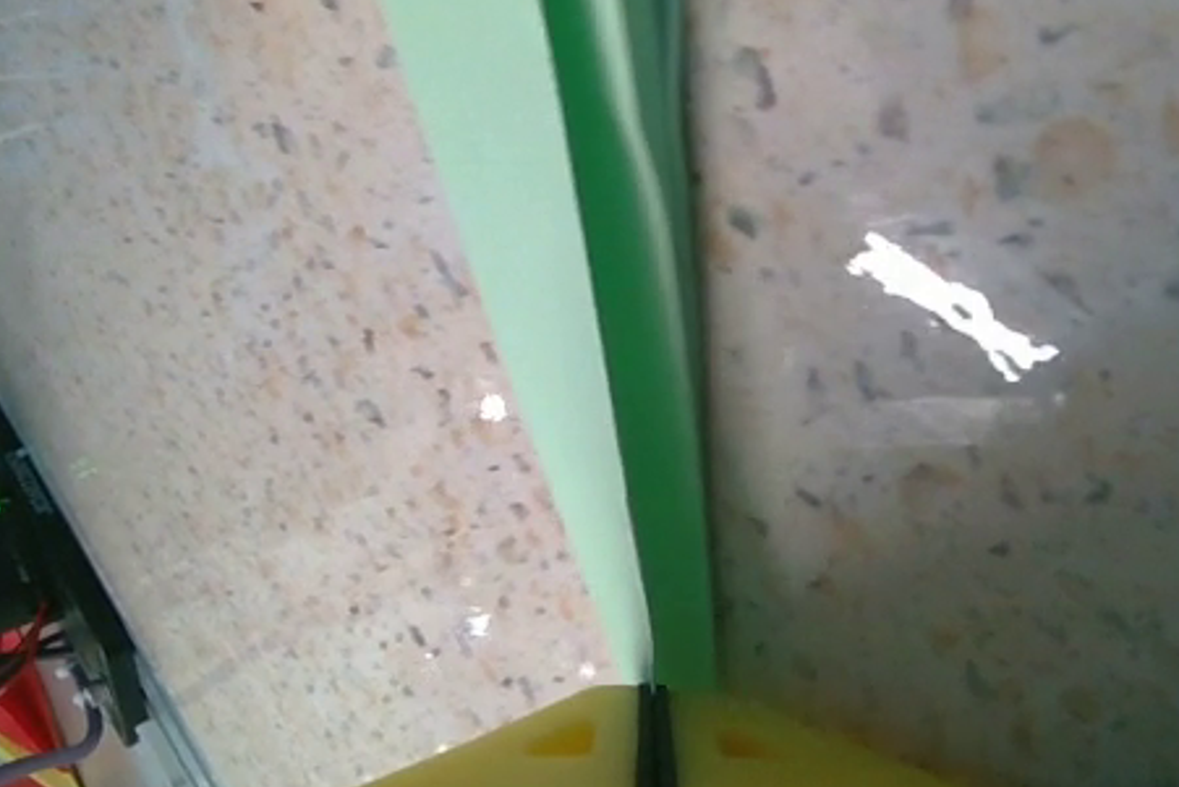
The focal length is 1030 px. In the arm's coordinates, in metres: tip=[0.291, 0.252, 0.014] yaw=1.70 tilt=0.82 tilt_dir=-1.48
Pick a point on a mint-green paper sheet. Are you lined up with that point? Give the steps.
Mint-green paper sheet: pixel (453, 116)
Going straight down, the gripper lands at: (716, 698)
Offset right in the picture ≈ -0.034 m
Offset up in the picture ≈ 0.051 m
Picture right, in the arm's axes = (cos(yaw), sin(yaw)) = (cos(1.70), sin(1.70)) = (-0.129, 0.992)
Picture up, in the arm's axes = (-sin(yaw), cos(yaw)) = (-0.992, -0.129)
Move = offset right · picture right + offset up · picture up = -0.034 · (-0.129, 0.992) + 0.051 · (-0.992, -0.129) = (-0.046, -0.040) m
Goal = tip + move = (0.291, 0.252) + (-0.046, -0.040) = (0.245, 0.212) m
Length of the move = √((-0.046)² + (-0.040)²) = 0.061 m
Lined up (within 0.02 m)? 0.061 ≥ 0.02, so no
